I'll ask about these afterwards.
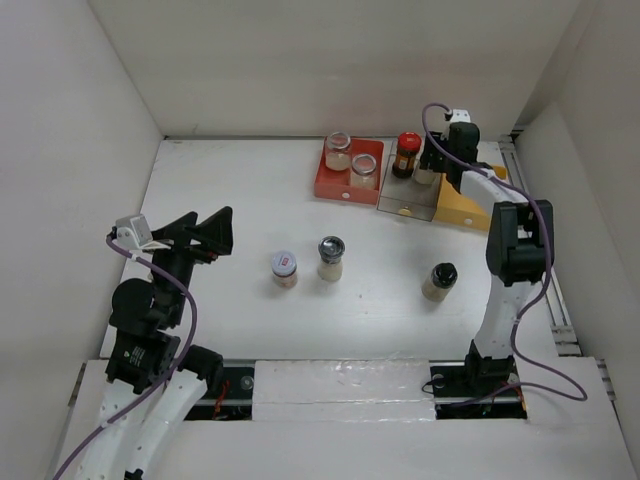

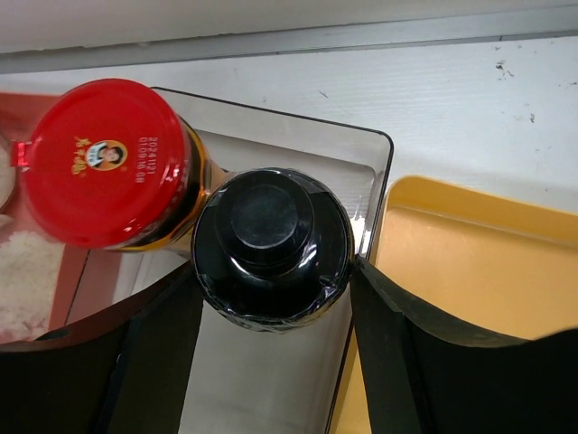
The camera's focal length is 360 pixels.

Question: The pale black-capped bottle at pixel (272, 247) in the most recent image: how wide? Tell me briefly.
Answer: About 5.8 cm across.

